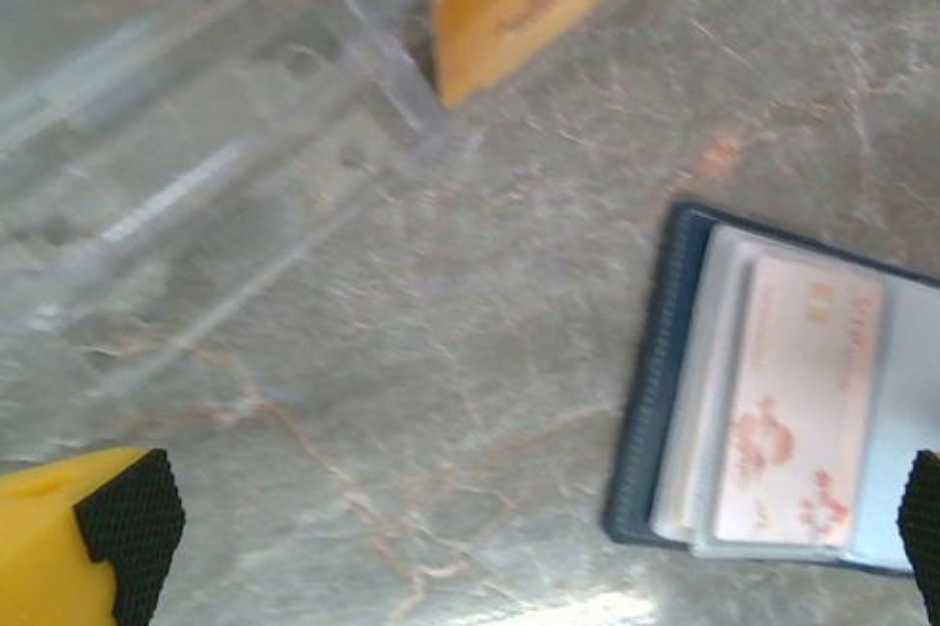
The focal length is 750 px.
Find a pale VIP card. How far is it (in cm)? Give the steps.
Pixel: (799, 407)
Edges: (777, 543), (822, 266)
Size in pixels = sqrt((822 - 777)**2 + (543 - 266)**2) = 281 px
Physical size ~ 8.8 cm
Distance from the camera = focal length * physical size / size in pixels = 750 * 8.8 / 281 = 23.5 cm
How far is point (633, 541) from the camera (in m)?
0.222
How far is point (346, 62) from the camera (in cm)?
19.7
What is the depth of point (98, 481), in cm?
8.0
